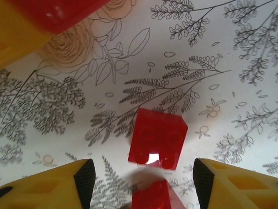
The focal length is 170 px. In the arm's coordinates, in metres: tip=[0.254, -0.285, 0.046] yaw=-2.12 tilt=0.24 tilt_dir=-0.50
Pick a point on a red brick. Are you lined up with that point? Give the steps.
Red brick: at (158, 137)
Spot straight below the gripper: (143, 156)
Gap right in the image ≈ 0.009 m
Gap up in the image ≈ 0.012 m
Image right, in the arm's axes = (cos(yaw), sin(yaw)) = (cos(-2.12), sin(-2.12)) = (-0.522, -0.853)
Image up, in the arm's axes = (-sin(yaw), cos(yaw)) = (0.853, -0.522)
Move = gap right × image right + gap up × image up = 0.009 × (-0.522, -0.853) + 0.012 × (0.853, -0.522) = (0.006, -0.014) m
Goal = tip + move = (0.254, -0.285) + (0.006, -0.014) = (0.260, -0.299) m
Length of the move = √(0.006² + (-0.014)²) = 0.015 m
Lined up (within 0.02 m)? 0.015 < 0.02, so yes
